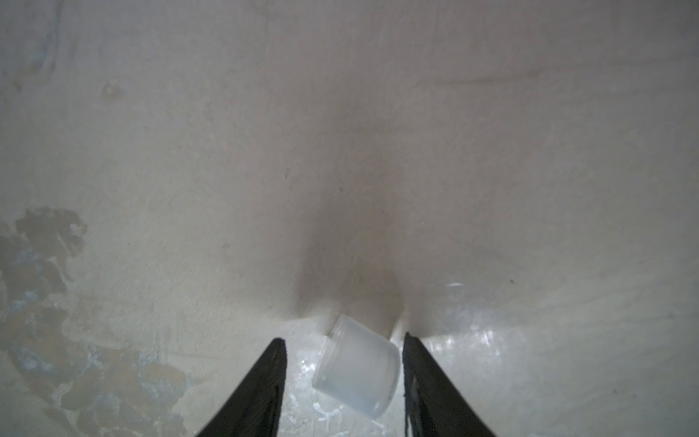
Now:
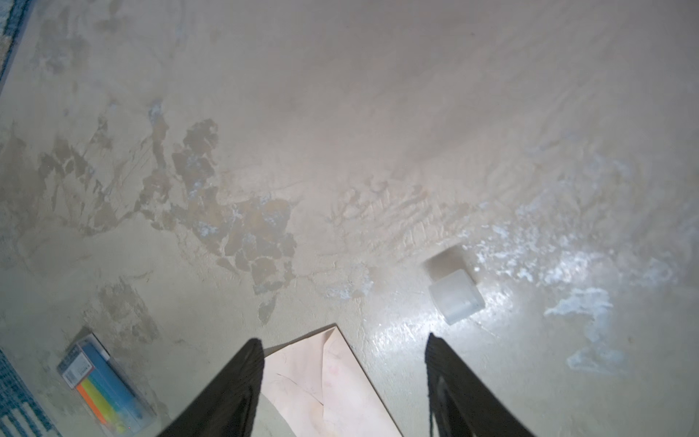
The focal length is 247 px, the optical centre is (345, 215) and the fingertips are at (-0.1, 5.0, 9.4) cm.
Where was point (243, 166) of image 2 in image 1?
[121, 302]
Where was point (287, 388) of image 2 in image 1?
out of view
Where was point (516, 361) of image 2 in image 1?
out of view
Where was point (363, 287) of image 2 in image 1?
out of view
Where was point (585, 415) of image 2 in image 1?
out of view
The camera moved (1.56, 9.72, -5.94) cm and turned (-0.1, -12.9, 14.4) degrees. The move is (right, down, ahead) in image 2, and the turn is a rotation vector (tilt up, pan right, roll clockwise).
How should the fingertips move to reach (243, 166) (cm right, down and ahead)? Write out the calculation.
Same point in image 1: (121, 302)
Lens distortion: small
With the camera's turn undone = (121, 302) rotated by (0.1, 12.9, -14.4) degrees = (229, 328)
Shift in y = 328 - 166 = 162 px
Pixels from centre = 328 - 215 = 113 px
Depth = (focal length * move down - pixels from centre * move ahead) / shift = (247 * 9.72 - 113 * (-5.94)) / 162 = (2400.84 - (-671.22)) / 162 = 3072.06 / 162 = 19.0 cm
Right of the camera: about -7.9 cm
Down from the camera: about -3.5 cm
From the fingertips = (right, down, depth) - fingertips = (-7.9, -3.5, 19.0) - (-0.1, 5.0, 9.4) = (-7.8, -8.5, 9.6) cm
Would the fingertips close on that exact spot? no
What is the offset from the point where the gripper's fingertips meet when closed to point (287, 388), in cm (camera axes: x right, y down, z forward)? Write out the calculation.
Same point in image 1: out of view, so can't triangulate
Depth: about 24.0 cm
Right of the camera: about -5.7 cm
Down from the camera: about 15.8 cm
From the fingertips = (right, down, depth) - fingertips = (-5.7, 15.8, 24.0) - (-0.1, 5.0, 9.4) = (-5.6, 10.8, 14.6) cm
Would the fingertips close on that exact spot? no
